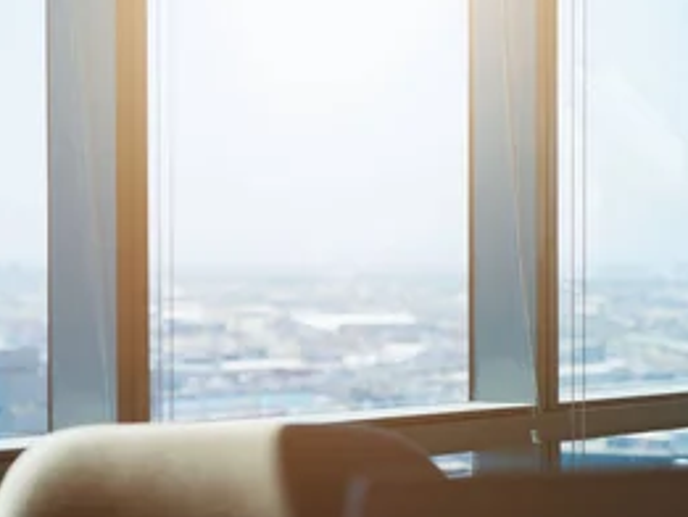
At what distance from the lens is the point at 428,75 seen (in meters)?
3.90

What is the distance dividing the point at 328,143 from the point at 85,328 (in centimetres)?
69

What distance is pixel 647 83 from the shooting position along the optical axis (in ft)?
14.1

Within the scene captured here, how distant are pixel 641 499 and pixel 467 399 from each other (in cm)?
291

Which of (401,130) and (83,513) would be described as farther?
(401,130)

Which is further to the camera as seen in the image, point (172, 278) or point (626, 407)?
point (626, 407)

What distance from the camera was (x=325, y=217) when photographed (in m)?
3.59

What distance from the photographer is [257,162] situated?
3.44 metres

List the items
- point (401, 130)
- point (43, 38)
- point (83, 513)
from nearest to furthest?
point (83, 513), point (43, 38), point (401, 130)

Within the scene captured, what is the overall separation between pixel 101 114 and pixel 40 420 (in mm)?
556

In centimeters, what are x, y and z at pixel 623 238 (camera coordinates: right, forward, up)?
(66, 423, 5)

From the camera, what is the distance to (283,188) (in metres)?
3.50

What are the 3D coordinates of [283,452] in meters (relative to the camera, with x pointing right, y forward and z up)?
(-0.07, 2.04, -0.22)

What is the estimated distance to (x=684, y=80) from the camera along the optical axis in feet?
14.6

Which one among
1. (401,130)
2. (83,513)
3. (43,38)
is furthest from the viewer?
(401,130)

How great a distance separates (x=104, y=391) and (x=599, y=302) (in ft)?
4.69

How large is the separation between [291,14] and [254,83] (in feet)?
0.57

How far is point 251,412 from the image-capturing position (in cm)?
343

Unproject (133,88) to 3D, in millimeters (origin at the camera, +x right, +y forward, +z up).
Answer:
(-379, 3239, 305)

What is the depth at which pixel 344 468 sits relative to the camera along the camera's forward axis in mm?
2045

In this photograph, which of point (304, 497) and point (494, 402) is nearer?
point (304, 497)

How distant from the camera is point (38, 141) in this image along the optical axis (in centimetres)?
315

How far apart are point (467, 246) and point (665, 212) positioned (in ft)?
1.99
